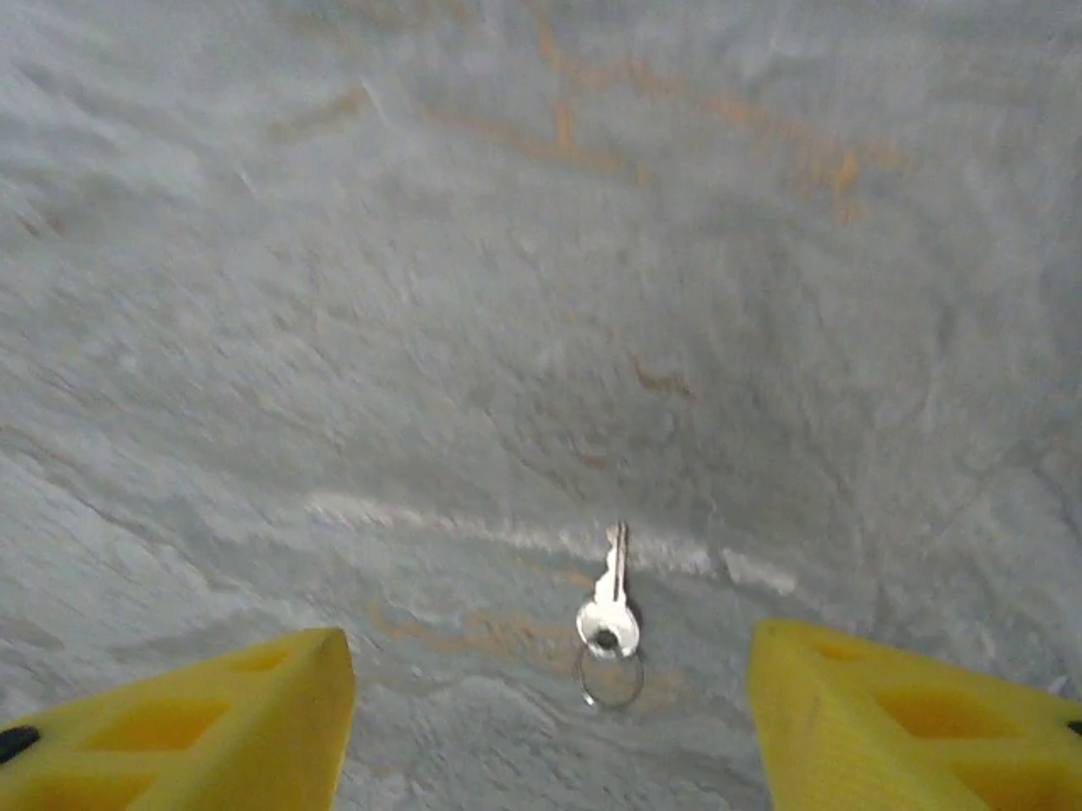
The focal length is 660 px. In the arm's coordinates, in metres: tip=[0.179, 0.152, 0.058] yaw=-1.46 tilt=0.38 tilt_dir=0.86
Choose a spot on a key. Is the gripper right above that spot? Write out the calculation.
Key: pixel (611, 612)
Going straight down, the gripper lands at: (609, 534)
Offset right in the image ≈ 0.001 m
Offset up in the image ≈ -0.017 m
Image right, in the arm's axes = (cos(yaw), sin(yaw)) = (cos(-1.46), sin(-1.46)) = (0.111, -0.994)
Image up, in the arm's axes = (-sin(yaw), cos(yaw)) = (0.994, 0.111)
Move = offset right × image right + offset up × image up = 0.001 × (0.111, -0.994) + (-0.017) × (0.994, 0.111) = (-0.017, -0.003) m
Target = tip + move = (0.179, 0.152) + (-0.017, -0.003) = (0.162, 0.149) m
Distance to move = √((-0.017)² + (-0.003)²) = 0.017 m
Lined up (within 0.02 m)? 0.017 < 0.02, so yes
